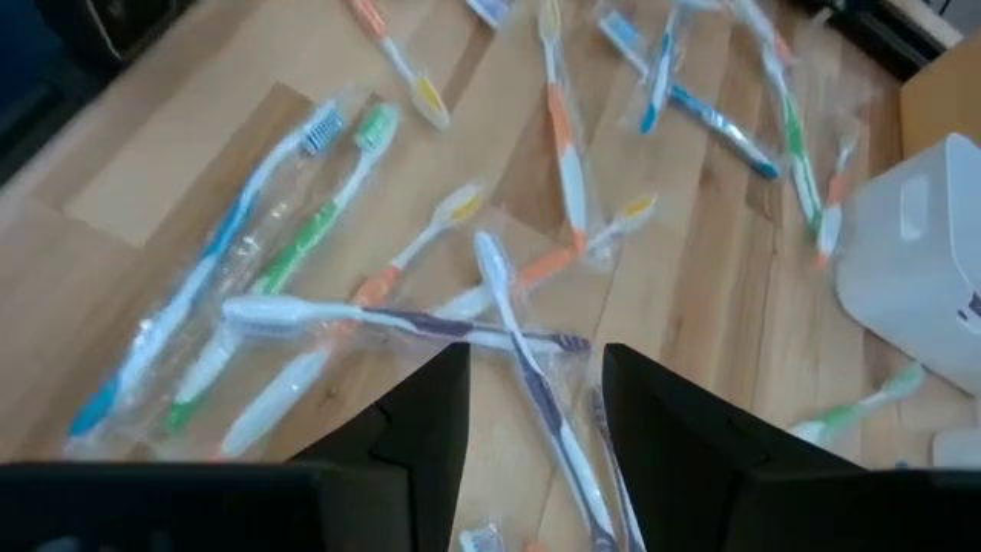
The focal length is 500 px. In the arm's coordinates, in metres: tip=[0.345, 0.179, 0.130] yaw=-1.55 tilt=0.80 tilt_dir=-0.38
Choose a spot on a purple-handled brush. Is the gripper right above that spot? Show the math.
Purple-handled brush: pixel (529, 374)
Where the gripper would land: (401, 418)
Offset right in the picture ≈ 0.060 m
Offset up in the picture ≈ 0.022 m
Picture right, in the arm's axes = (cos(yaw), sin(yaw)) = (cos(-1.55), sin(-1.55)) = (0.021, -1.000)
Picture up, in the arm's axes = (-sin(yaw), cos(yaw)) = (1.000, 0.021)
Move = offset right · picture right + offset up · picture up = 0.060 · (0.021, -1.000) + 0.022 · (1.000, 0.021) = (0.023, -0.060) m
Goal = tip + move = (0.345, 0.179) + (0.023, -0.060) = (0.368, 0.119) m
Length of the move = √(0.023² + (-0.060)²) = 0.064 m
Lined up (within 0.02 m)? 0.064 ≥ 0.02, so no
